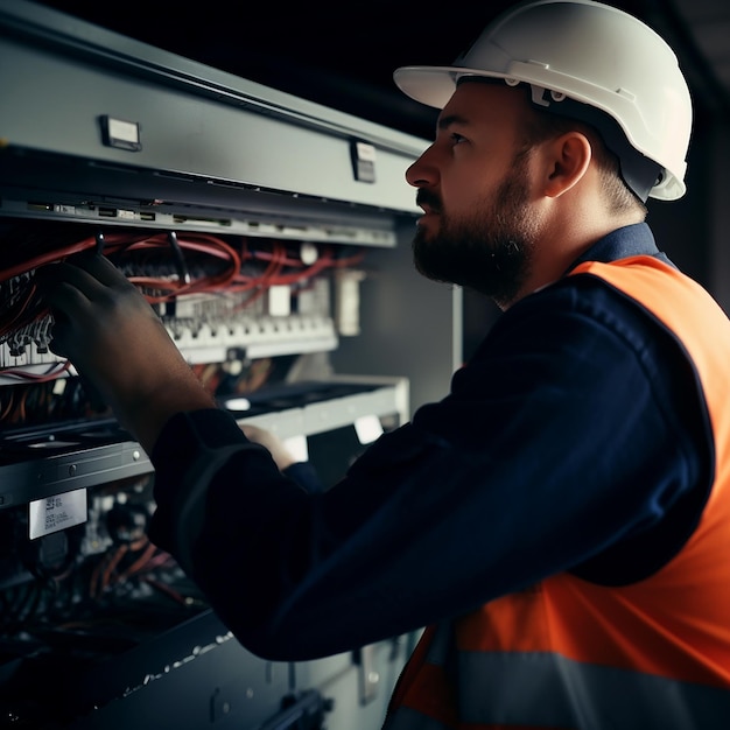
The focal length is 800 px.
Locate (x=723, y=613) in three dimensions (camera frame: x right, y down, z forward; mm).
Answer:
(395, 274, 883)

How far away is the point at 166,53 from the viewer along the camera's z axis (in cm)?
99

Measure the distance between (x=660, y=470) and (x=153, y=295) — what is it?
37.8 inches

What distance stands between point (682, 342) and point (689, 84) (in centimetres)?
296

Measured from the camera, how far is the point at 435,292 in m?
1.94

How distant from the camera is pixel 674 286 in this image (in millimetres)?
918

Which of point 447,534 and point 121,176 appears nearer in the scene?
point 447,534

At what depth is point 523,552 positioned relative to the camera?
76 centimetres

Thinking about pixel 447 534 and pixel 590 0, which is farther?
pixel 590 0

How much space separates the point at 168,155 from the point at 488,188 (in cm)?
42

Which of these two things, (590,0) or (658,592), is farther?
(590,0)

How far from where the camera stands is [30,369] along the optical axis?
1233 mm

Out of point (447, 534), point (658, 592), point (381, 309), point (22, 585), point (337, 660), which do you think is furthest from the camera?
point (381, 309)

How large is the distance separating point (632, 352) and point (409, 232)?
1203 mm

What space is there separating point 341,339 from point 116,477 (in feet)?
3.30

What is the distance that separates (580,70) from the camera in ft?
3.45

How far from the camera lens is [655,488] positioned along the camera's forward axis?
2.55 feet

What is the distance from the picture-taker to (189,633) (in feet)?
4.42

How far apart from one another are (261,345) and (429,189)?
0.70m

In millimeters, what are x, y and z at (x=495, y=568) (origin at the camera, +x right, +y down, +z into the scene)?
(124, 193, 761)

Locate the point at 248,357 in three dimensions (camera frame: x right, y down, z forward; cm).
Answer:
(-25, -2, 170)

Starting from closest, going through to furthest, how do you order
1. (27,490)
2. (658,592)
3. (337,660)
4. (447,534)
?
(447,534)
(658,592)
(27,490)
(337,660)

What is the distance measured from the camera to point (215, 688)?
135 cm
